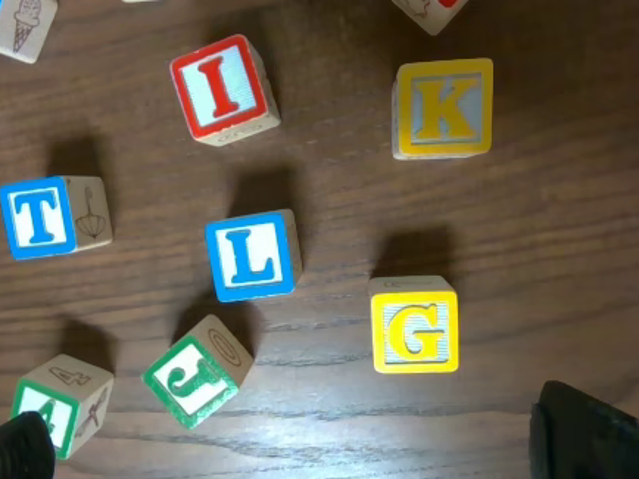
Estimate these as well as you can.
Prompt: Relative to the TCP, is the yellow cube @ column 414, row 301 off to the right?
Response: Yes.

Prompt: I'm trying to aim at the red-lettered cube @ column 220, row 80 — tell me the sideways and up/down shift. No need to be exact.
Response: 1in to the left and 2in up.

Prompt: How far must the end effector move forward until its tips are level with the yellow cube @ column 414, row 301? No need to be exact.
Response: Approximately 3in.

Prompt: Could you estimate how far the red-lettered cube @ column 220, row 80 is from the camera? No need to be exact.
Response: Approximately 7in.

